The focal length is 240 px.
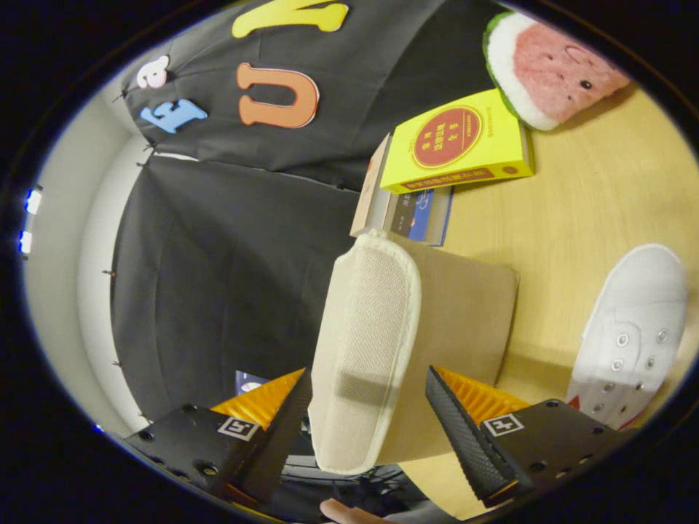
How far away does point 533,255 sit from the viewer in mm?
190

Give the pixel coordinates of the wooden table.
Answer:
(600,189)

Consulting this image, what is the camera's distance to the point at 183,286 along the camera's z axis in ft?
2.972

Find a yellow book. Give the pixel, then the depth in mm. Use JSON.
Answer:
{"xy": [458, 142], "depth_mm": 262}

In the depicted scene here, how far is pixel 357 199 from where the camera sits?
3.064ft

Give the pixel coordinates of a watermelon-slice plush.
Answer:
(545, 65)

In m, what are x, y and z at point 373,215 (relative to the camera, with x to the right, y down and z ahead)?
(0.045, -0.103, 0.440)

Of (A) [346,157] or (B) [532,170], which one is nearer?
(B) [532,170]

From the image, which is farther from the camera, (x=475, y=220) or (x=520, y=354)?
(x=475, y=220)

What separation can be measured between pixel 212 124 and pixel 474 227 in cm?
100.4

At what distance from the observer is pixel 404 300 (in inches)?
5.32

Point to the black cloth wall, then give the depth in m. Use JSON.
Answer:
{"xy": [221, 276], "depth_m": 0.923}

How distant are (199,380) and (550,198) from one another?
153.8 cm

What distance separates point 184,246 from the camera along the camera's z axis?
90.2cm

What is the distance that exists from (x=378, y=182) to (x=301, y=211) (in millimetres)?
544

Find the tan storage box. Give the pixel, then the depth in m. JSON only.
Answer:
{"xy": [461, 320], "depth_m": 0.163}

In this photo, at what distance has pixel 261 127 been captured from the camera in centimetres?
65.2

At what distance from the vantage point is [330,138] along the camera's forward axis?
651 millimetres

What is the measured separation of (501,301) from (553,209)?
130 millimetres

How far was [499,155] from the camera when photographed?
20.2cm

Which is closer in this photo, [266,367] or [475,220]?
[475,220]

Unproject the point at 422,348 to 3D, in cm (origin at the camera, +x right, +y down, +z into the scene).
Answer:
(5.0, 6.9, 14.8)

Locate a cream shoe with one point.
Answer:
(631, 335)
